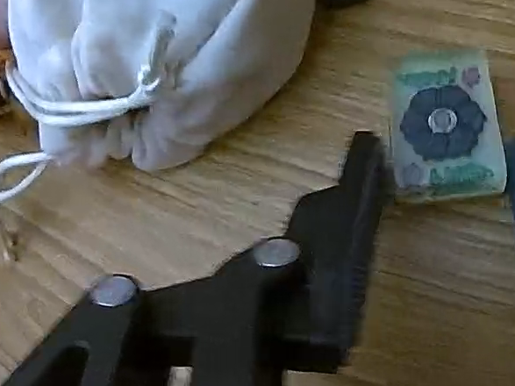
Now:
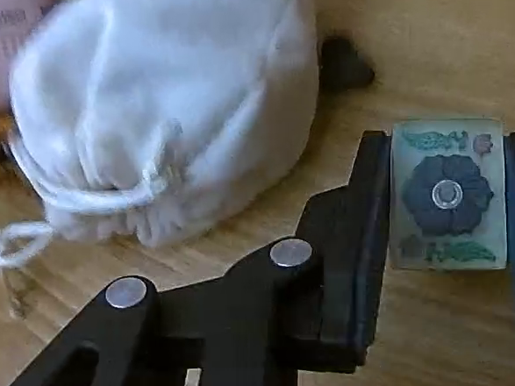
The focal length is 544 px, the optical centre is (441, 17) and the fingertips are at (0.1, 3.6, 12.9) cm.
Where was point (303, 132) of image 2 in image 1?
[300, 38]
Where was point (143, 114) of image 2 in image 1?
[139, 15]
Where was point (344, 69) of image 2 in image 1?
out of view
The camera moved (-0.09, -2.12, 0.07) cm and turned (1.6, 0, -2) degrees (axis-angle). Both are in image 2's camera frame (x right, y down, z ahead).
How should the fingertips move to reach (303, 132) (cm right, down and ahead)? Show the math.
Same point in image 1: (300, 38)
Lens distortion: small
With the camera's turn undone = (300, 38) rotated by (-1.6, 0, 2) degrees = (299, 48)
Shift in y = 48 - 132 = -84 px
Pixels from centre = 48 - 17 = 31 px
Depth = (focal length · move down - pixels from centre · move ahead) / shift = (544 · (-2.12) - 31 · 0.07) / (-84) = (-1153.28 - 2.17) / (-84) = -1155.45 / (-84) = 13.8 cm
Right of the camera ≈ -3.6 cm
Down from the camera ≈ 3.0 cm
From the fingertips = (right, down, depth) - fingertips = (-3.6, 3.0, 13.8) - (0.1, 3.6, 12.9) = (-3.7, -0.6, 0.9) cm
Would the fingertips close on that exact spot? maybe
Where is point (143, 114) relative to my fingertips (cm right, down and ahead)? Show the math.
Same point in image 1: (139, 15)
Lens distortion: too large to triangulate
Estimated depth ≈ 10.4 cm
Right of the camera ≈ -6.5 cm
Down from the camera ≈ 2.1 cm
From the fingertips = (right, down, depth) - fingertips = (-6.5, 2.1, 10.4) - (0.1, 3.6, 12.9) = (-6.6, -1.5, -2.5) cm
Would the fingertips close on that exact spot? no
